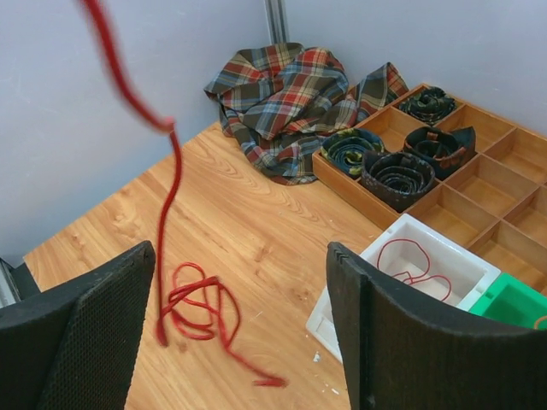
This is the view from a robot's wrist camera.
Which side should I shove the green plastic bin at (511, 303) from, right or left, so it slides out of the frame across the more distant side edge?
right
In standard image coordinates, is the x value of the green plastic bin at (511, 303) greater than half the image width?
yes
